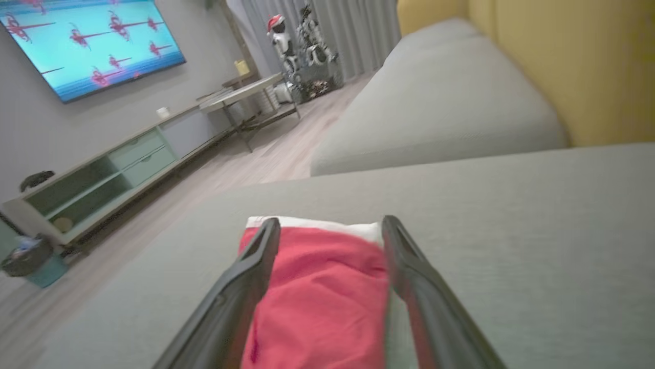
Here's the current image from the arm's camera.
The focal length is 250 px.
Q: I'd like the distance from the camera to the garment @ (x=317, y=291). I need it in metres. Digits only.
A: 0.187
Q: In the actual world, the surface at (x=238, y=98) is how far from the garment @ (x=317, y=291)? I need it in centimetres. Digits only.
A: 215.0
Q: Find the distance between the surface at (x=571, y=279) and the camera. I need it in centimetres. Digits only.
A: 17.6
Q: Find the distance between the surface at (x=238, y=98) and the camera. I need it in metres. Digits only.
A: 2.003
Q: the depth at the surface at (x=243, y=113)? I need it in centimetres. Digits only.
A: 311.9
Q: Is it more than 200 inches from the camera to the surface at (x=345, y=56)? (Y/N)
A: N
